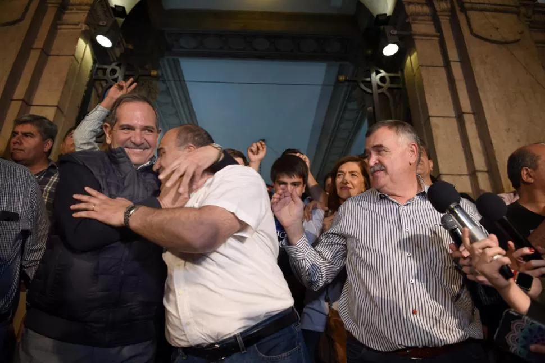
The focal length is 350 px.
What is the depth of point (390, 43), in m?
4.477
